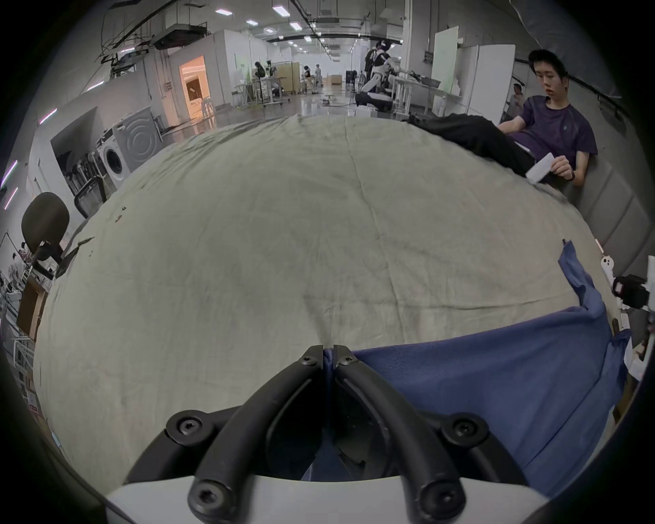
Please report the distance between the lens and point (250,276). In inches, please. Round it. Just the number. 8
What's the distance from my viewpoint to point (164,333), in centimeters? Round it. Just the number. 15
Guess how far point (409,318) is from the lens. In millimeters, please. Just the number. 171
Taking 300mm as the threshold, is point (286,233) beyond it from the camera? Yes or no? No
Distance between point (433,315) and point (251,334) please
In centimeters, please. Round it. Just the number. 18
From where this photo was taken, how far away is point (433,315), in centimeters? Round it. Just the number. 17
